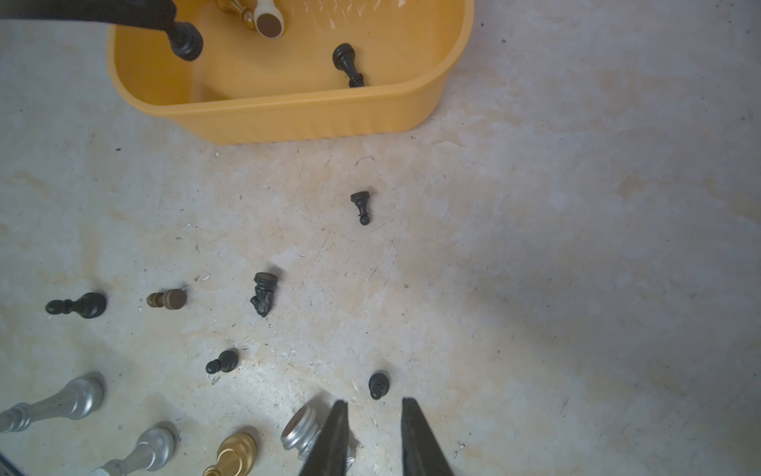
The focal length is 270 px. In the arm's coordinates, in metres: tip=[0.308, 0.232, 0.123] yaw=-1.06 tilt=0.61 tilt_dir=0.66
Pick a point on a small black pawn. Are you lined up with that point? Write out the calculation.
Small black pawn: at (379, 385)
Going straight down, the gripper lands at: (393, 341)
Error right in the image ≈ -0.010 m
Error up in the image ≈ -0.028 m
Image right, in the arm's axes = (cos(yaw), sin(yaw)) = (cos(-1.06), sin(-1.06)) = (0.489, -0.872)
Image up, in the arm's axes = (-sin(yaw), cos(yaw)) = (0.872, 0.489)
Move = error right × image right + error up × image up = -0.010 × (0.489, -0.872) + (-0.028) × (0.872, 0.489) = (-0.029, -0.005) m
Goal = tip + move = (0.308, 0.232) + (-0.029, -0.005) = (0.279, 0.227) m
Length of the move = √((-0.029)² + (-0.005)²) = 0.029 m
Lined up (within 0.02 m)? 0.029 ≥ 0.02, so no
